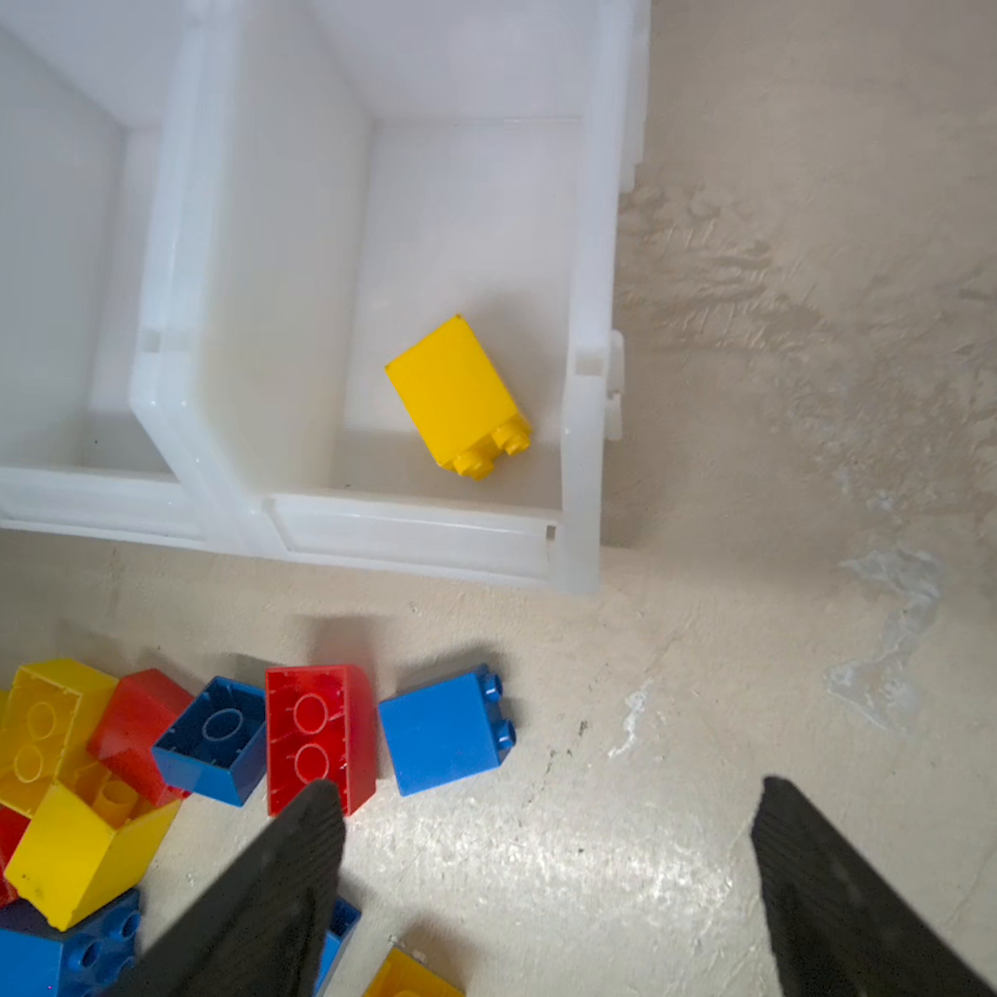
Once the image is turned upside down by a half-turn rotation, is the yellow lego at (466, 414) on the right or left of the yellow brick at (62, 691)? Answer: left
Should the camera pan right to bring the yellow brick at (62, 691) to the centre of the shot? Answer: no
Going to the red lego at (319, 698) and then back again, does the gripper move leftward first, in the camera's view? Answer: yes
